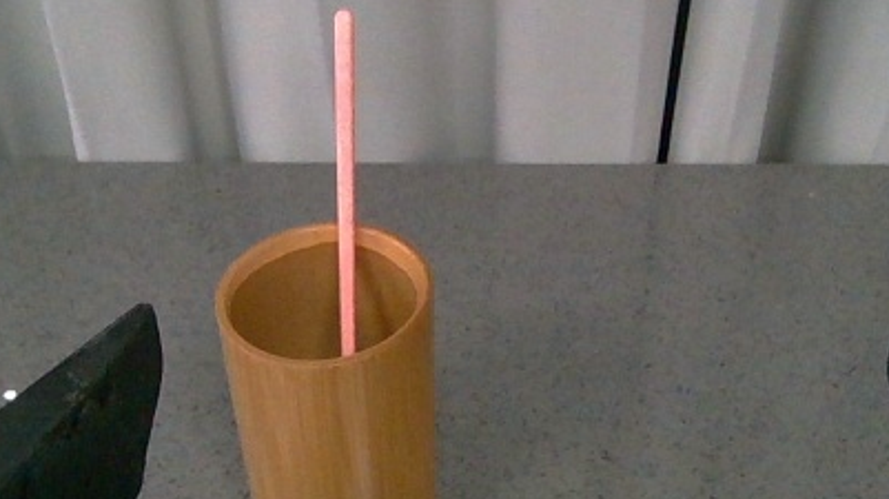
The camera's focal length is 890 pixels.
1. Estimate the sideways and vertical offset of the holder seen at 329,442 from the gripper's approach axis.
The sideways and vertical offset from the gripper's axis to the holder seen at 329,442 is 4.7 cm left and 18.5 cm down.
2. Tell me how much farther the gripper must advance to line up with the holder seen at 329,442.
The axial distance from the jaws to the holder seen at 329,442 is 14.2 cm.
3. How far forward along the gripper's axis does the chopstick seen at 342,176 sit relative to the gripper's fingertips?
The forward offset of the chopstick seen at 342,176 from the gripper's fingertips along the gripper's pointing direction is 22.3 cm.
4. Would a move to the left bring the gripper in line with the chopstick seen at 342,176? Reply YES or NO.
YES.
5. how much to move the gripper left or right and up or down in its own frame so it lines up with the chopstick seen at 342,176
In gripper coordinates, pointing the fingers straight at the chopstick seen at 342,176 calls for a shift of 4.6 cm left and 12.3 cm down.
